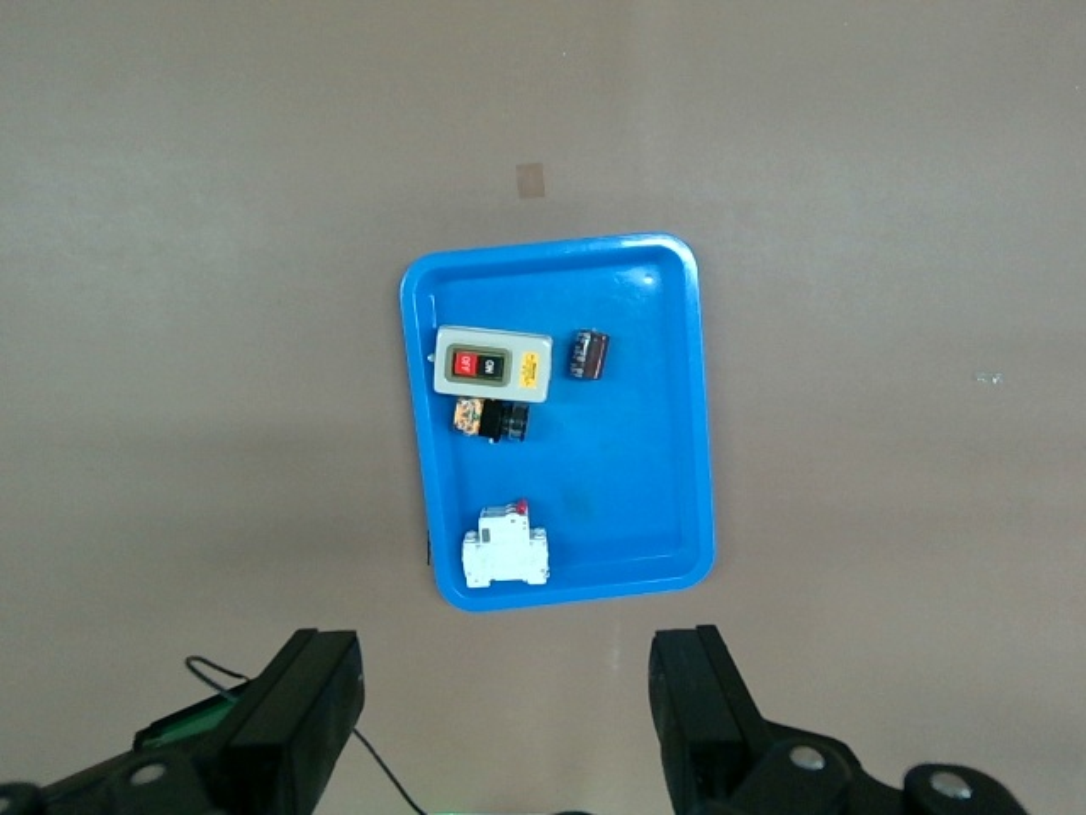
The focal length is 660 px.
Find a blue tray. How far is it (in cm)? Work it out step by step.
Location: (613, 474)
Opposite edges: (544, 242), (578, 599)
Size in the image = sqrt((578 - 544)^2 + (599 - 242)^2) = 359 px
Real size ≈ 32.8 cm
Depth = focal length * real size / size in the image = 660 * 32.8 / 359 = 60.3 cm
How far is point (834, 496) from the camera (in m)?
0.65
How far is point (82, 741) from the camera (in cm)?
65.7
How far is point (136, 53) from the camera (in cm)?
56.1
